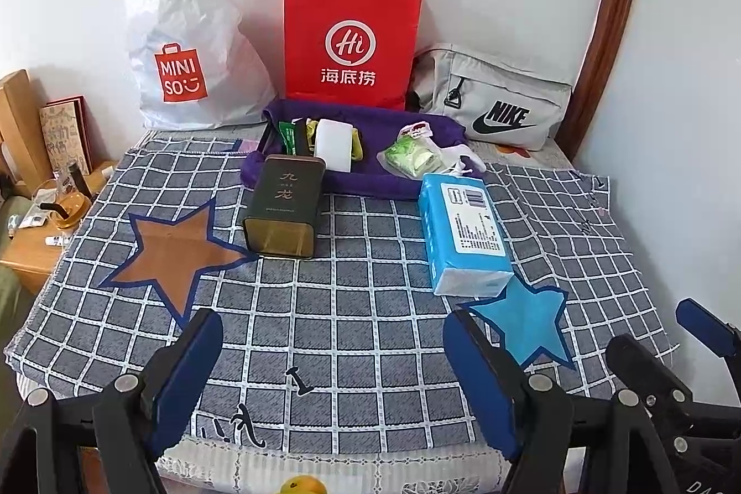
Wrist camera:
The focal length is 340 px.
nearest pick (the dark tin box @ x=285, y=205, the red paper bag @ x=352, y=39) - the dark tin box
true width of the dark tin box @ x=285, y=205 - 78 millimetres
less depth (the checked tablecloth @ x=366, y=327 vs the green packet @ x=410, y=158) - the checked tablecloth
the white roll @ x=334, y=144 z distance from camera - 476 millimetres
farther one between the grey Nike bag @ x=496, y=100 and the blue tissue pack @ x=463, y=235 - the grey Nike bag
